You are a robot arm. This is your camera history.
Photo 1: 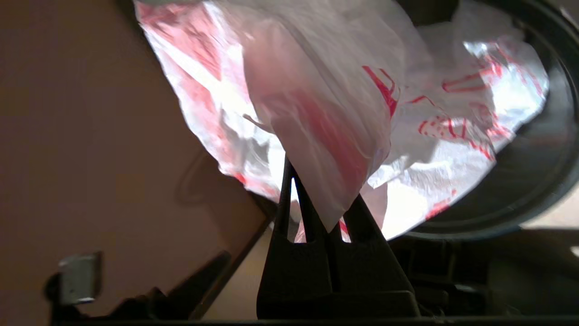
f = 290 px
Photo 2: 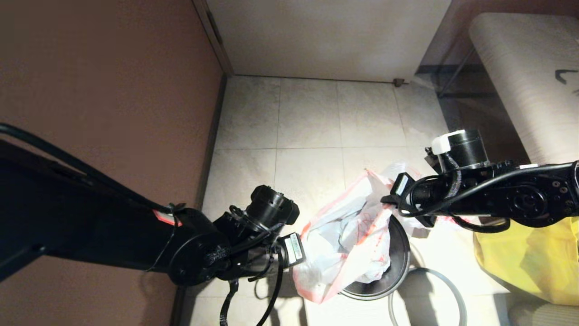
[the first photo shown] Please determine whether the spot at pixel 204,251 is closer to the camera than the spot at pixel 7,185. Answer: No
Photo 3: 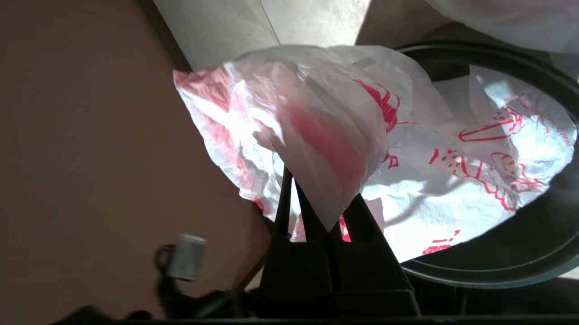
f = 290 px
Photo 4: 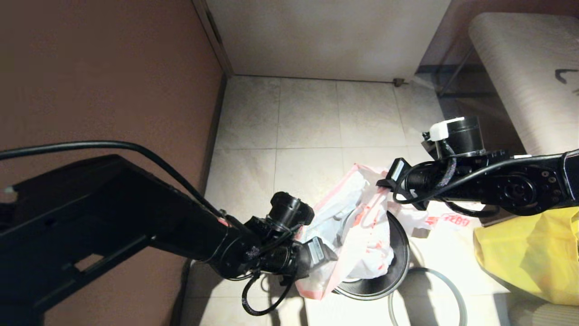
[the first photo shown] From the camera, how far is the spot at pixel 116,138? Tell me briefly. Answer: It's 65.3 centimeters away.
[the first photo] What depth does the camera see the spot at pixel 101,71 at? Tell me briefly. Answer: 65.2 centimeters, roughly.
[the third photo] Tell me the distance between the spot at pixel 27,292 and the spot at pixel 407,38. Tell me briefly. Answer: Close to 76.5 centimeters.
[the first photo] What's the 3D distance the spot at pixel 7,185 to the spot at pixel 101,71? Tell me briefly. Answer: About 29.4 centimeters apart.
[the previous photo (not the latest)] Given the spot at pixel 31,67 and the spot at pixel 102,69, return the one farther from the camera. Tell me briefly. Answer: The spot at pixel 102,69, I'd say.
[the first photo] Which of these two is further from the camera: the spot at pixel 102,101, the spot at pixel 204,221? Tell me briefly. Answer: The spot at pixel 204,221.
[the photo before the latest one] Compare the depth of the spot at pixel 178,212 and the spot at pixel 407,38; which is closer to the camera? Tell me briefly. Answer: The spot at pixel 407,38 is nearer the lens.
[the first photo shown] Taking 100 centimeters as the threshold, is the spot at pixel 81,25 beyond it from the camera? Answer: No
